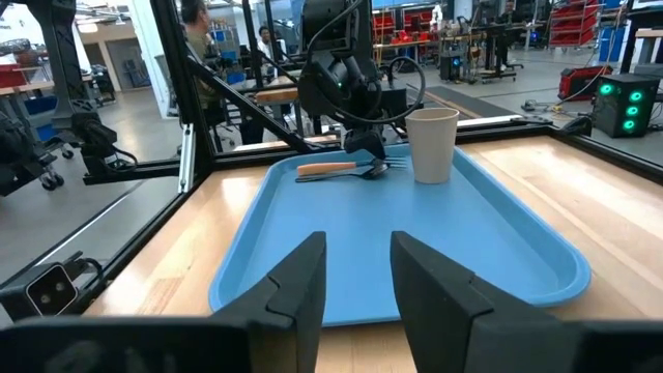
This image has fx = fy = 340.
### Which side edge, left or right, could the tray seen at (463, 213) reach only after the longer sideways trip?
left

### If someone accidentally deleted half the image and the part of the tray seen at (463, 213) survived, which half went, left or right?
left

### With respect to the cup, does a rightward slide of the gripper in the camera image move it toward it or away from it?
toward it

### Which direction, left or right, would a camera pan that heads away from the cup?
left

